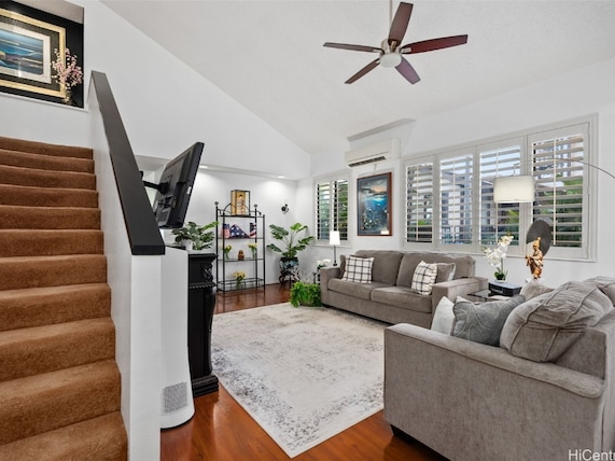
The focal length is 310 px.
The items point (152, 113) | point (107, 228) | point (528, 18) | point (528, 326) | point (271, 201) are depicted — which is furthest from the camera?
point (271, 201)

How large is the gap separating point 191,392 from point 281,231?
537cm

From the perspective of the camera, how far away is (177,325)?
2.10 metres

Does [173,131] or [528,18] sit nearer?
[528,18]

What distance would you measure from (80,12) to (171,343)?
594cm

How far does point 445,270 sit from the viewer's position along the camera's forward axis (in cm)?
388

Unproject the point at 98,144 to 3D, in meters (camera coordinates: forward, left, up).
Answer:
(2.84, 1.87, 0.77)

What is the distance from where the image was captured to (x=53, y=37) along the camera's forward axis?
508 centimetres

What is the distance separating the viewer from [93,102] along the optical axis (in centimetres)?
316

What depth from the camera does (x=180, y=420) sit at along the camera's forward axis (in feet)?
6.81

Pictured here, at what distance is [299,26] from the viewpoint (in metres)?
4.02

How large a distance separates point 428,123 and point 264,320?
153 inches

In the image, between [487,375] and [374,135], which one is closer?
[487,375]

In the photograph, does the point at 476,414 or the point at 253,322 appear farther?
the point at 253,322

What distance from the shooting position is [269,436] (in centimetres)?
195

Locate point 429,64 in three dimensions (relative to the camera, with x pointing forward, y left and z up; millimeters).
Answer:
(3841, -1497, 2046)

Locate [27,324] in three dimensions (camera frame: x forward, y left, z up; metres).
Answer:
(1.80, 1.58, -0.53)

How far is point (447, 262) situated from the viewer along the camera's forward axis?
4158 mm

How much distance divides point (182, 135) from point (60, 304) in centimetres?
440

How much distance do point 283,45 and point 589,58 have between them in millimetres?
3592

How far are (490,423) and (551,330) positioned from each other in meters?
0.51

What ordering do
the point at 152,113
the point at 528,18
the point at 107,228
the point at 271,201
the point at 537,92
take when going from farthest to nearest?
the point at 271,201, the point at 152,113, the point at 537,92, the point at 528,18, the point at 107,228

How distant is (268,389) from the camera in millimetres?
2498
